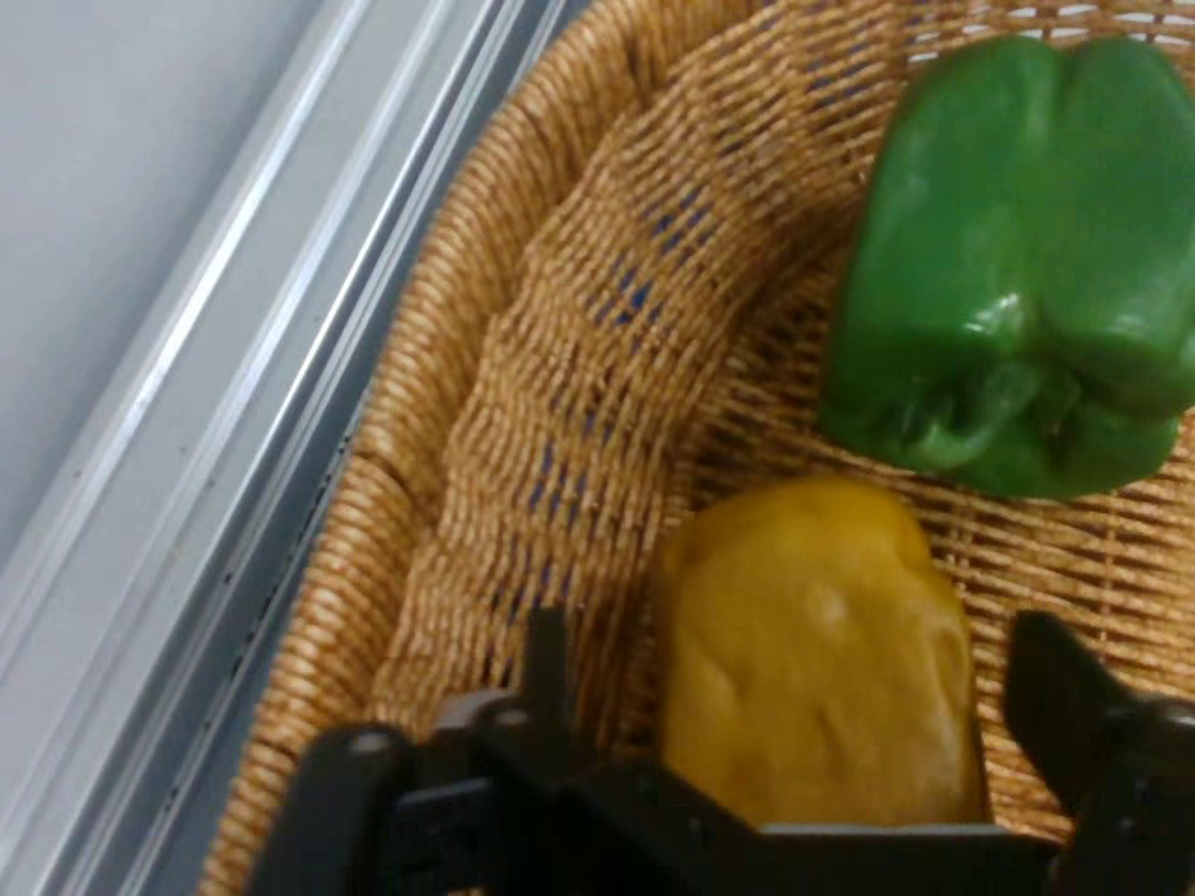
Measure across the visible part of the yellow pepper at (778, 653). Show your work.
Real span ≈ 5.0 cm
Edge pixels: (660, 658), (970, 647)
Span in the image = sqrt((970 - 660)^2 + (658 - 647)^2) = 310 px
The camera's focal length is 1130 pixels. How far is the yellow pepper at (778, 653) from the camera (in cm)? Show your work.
Depth = focal length * real span / span in the image = 1130 * 5.0 / 310 = 18.2 cm
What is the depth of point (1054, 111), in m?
0.205
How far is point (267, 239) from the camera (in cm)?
36.5
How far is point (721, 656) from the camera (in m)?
0.185
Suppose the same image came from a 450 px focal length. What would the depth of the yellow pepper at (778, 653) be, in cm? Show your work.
Depth = focal length * real span / span in the image = 450 * 5.0 / 310 = 7.3 cm
